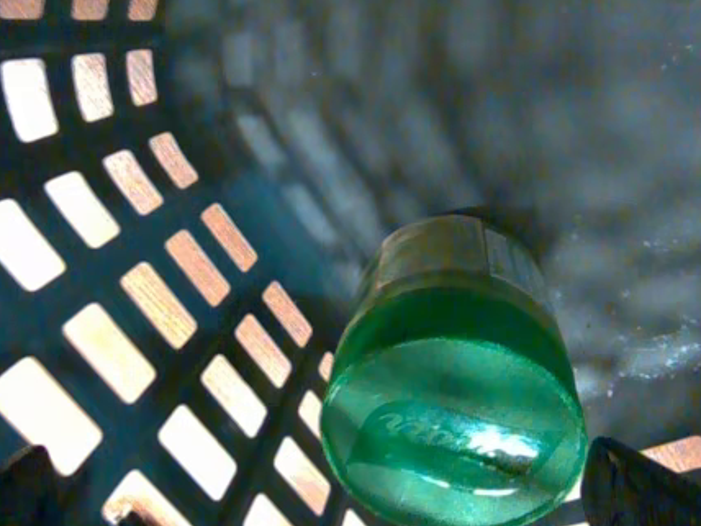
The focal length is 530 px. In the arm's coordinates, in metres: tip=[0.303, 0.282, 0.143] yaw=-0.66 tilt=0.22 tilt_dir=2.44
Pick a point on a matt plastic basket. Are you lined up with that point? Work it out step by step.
Matt plastic basket: at (45, 231)
Going straight down, the gripper lands at: (359, 347)
Gap right in the picture ≈ -0.076 m
Gap up in the picture ≈ 0.027 m
Picture right, in the arm's axes = (cos(yaw), sin(yaw)) = (cos(-0.66), sin(-0.66)) = (0.790, -0.613)
Picture up, in the arm's axes = (-sin(yaw), cos(yaw)) = (0.613, 0.790)
Move = gap right × picture right + gap up × picture up = -0.076 × (0.790, -0.613) + 0.027 × (0.613, 0.790) = (-0.043, 0.068) m
New position = tip + move = (0.303, 0.282) + (-0.043, 0.068) = (0.260, 0.350) m
Length of the move = √((-0.043)² + 0.068²) = 0.080 m
Lined up (within 0.02 m)? 0.080 ≥ 0.02, so no
